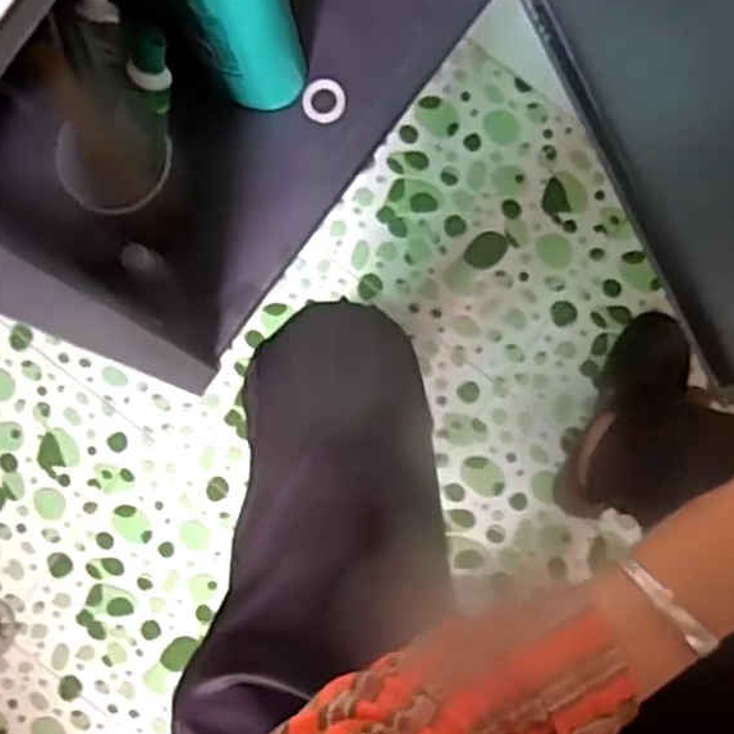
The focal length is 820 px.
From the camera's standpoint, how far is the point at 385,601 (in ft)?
1.50

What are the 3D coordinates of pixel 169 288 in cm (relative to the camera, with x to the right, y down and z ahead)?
(-15.0, -5.4, 65.7)

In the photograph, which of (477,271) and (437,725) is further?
(477,271)

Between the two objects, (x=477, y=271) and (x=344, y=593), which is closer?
(x=344, y=593)

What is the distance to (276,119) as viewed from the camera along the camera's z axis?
716 mm

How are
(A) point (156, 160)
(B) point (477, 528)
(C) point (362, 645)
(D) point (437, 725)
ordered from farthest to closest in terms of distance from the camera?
(B) point (477, 528)
(A) point (156, 160)
(C) point (362, 645)
(D) point (437, 725)

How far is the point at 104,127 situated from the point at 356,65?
0.706 ft

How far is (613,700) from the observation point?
30.4cm

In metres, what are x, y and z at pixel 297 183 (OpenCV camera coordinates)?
(-0.056, -0.144, 0.717)

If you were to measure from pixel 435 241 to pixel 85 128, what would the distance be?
1.535ft

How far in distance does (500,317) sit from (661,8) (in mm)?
436

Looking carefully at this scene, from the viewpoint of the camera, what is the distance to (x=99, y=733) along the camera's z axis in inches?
36.71

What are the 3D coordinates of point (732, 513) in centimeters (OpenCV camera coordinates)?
(14.2, 5.8, 30.6)

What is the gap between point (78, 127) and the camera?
630 millimetres

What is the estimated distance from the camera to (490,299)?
0.99m

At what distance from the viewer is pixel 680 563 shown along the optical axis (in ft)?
1.04

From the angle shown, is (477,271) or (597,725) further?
(477,271)

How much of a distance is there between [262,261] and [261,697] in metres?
0.39

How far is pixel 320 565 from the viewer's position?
1.473 ft

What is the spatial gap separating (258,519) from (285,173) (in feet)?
1.14

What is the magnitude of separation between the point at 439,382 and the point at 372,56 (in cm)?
37.7

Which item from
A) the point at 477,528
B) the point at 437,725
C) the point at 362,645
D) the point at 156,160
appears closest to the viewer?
the point at 437,725

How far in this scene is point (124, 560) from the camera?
968 millimetres
